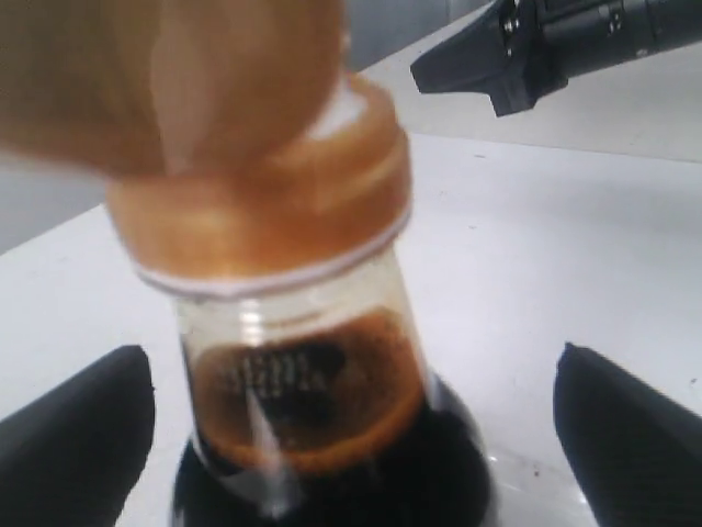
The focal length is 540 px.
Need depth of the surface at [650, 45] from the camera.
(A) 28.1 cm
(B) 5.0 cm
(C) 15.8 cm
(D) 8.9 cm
A
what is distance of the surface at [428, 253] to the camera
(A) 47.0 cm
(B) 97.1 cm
A
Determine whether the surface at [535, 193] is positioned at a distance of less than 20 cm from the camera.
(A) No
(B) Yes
A
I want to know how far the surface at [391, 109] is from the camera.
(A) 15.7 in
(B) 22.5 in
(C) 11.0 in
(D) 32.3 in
D
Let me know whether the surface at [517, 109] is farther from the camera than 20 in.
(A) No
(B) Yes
A
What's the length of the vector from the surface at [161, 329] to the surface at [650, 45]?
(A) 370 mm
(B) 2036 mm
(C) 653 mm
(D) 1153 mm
A
